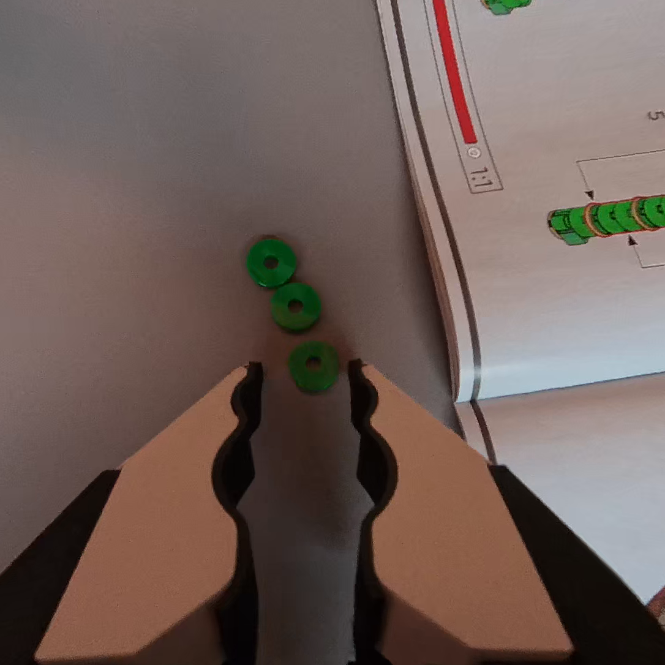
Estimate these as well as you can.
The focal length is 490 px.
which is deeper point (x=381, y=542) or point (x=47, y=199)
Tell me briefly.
Point (x=47, y=199), it's more distant.
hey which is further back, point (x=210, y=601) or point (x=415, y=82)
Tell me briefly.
My answer is point (x=415, y=82).
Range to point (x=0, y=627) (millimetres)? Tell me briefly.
I'd estimate 59 mm.
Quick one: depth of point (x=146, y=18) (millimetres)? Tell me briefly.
Maybe 191 mm.
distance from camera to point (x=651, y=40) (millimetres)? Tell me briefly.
Around 198 mm.
